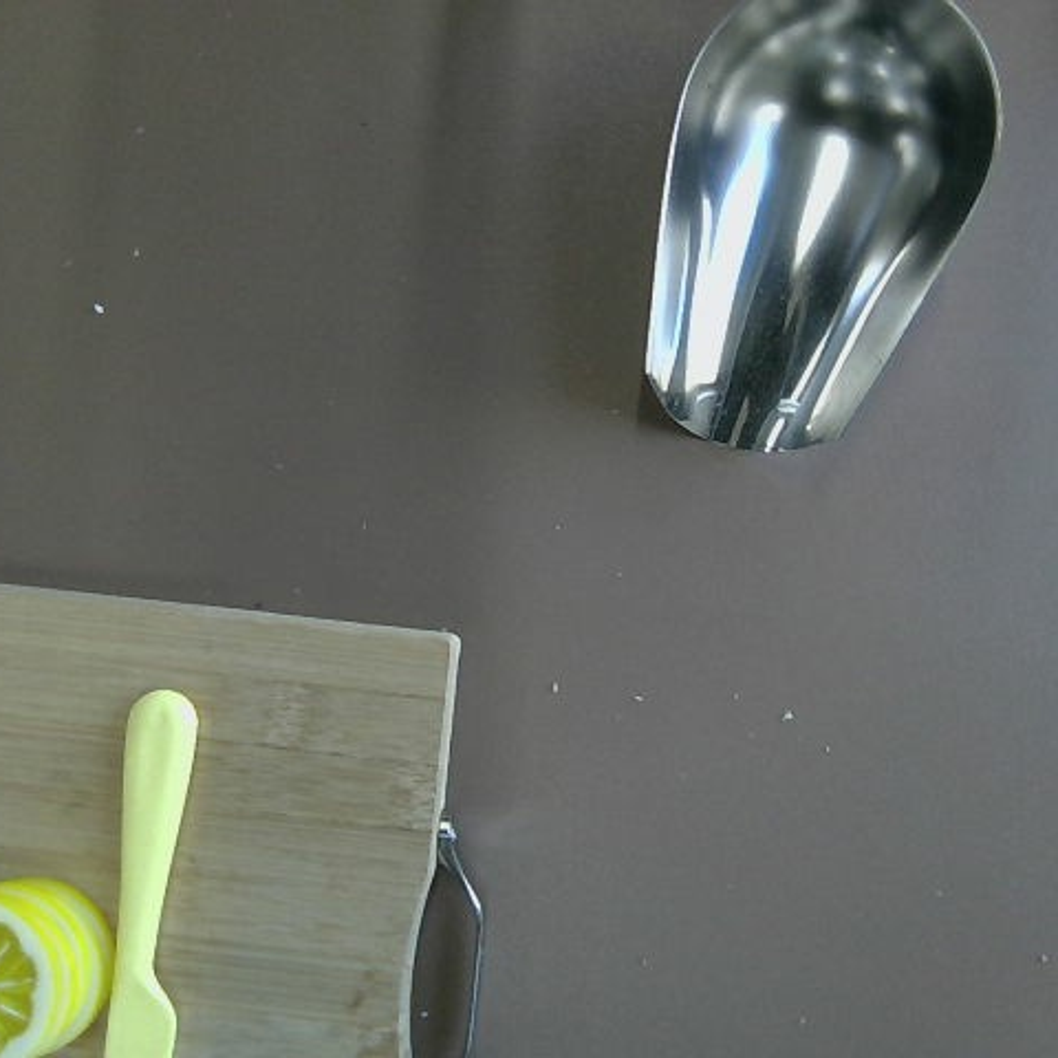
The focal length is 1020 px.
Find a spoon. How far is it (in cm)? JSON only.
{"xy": [836, 137], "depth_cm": 32.3}
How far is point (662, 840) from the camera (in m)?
0.352
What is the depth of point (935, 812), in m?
0.351
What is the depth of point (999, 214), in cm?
34.8
